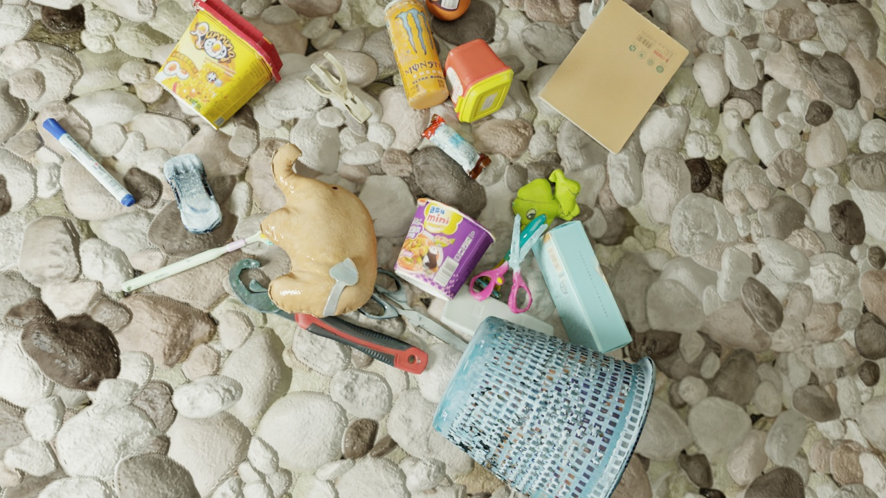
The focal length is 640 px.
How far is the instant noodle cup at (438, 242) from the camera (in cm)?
80.3
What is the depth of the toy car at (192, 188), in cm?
79.4
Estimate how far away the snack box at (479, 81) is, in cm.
87.3
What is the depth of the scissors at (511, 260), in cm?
81.7
